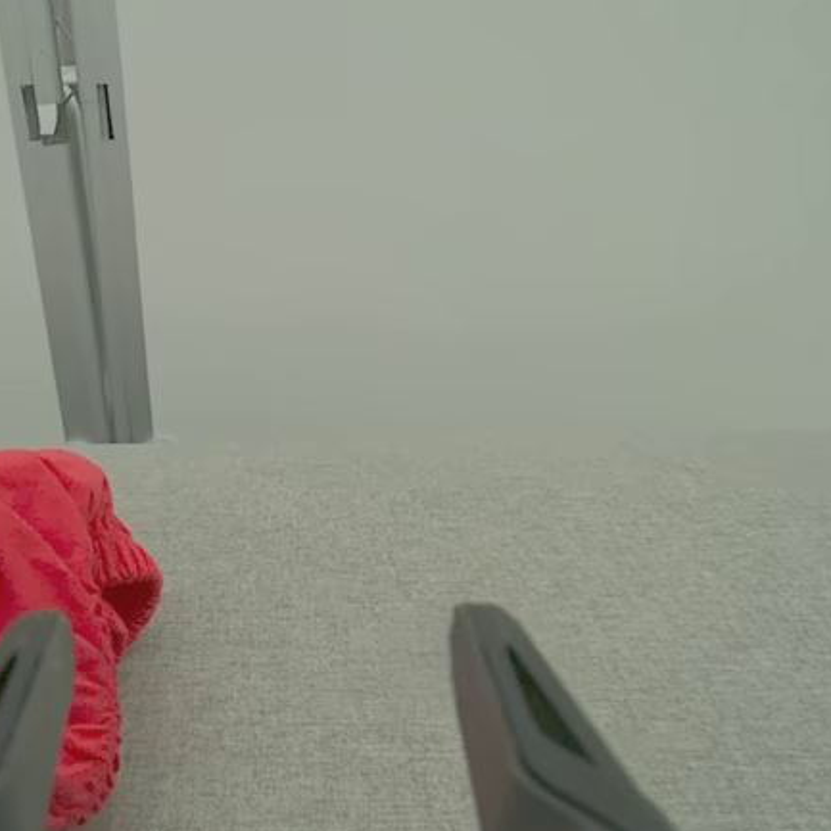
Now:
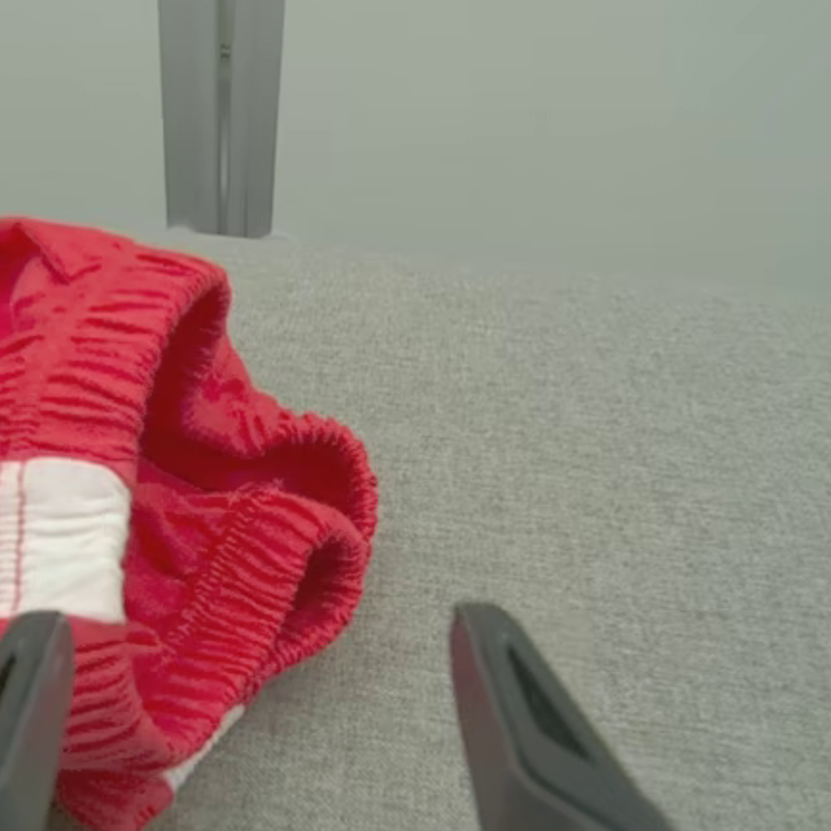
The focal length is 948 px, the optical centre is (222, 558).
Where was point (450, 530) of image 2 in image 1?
[251, 623]
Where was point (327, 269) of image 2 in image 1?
[171, 459]
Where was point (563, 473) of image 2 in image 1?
[334, 577]
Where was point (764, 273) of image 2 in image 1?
[557, 421]
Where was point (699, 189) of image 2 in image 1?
[489, 363]
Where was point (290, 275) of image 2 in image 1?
[145, 467]
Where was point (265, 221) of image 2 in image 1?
[147, 428]
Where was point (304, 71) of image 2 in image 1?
[161, 310]
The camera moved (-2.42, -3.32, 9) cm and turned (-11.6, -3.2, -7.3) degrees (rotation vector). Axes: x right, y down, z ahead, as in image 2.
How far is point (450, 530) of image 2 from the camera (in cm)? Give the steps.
In image 1: (251, 623)
Lens distortion: small
Corrected for the turn = (251, 623) rotated by (11.6, 3.2, 7.3) degrees = (308, 437)
Parallax in x = 308 − 450 = -142 px
Pixels from centre = 308 − 222 = 86 px
Depth = (focal length × move right − pixels from centre × move ahead) ÷ parallax = (948 × (-2.42) − 86 × 9) ÷ (-142) = (-2294.16 − 774) ÷ (-142) = -3068.16 ÷ (-142) = 21.6 cm
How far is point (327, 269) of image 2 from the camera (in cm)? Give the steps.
In image 1: (171, 459)
Lens distortion: small
Corrected for the turn = (171, 459) rotated by (11.6, 3.2, 7.3) degrees = (249, 256)
Parallax in x = 249 − 327 = -78 px
Pixels from centre = 249 − 222 = 27 px
Depth = (focal length × move right − pixels from centre × move ahead) ÷ parallax = (948 × (-2.42) − 27 × 9) ÷ (-78) = (-2294.16 − 243) ÷ (-78) = -2537.16 ÷ (-78) = 32.5 cm
